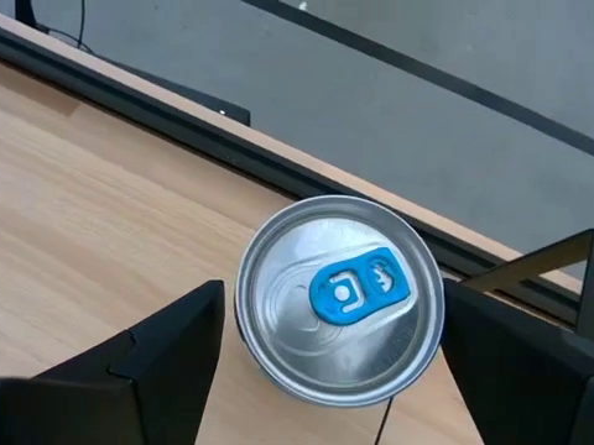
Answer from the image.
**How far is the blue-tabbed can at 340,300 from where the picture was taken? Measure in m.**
Close to 0.099 m.

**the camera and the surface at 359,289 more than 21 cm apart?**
no

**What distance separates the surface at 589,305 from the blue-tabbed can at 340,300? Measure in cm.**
I'd say 7.0 cm.

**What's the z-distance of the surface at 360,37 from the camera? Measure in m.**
The depth is 1.529 m.

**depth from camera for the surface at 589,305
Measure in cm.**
Roughly 10.8 cm.

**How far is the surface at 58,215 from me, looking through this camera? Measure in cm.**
Roughly 23.2 cm from the viewpoint.

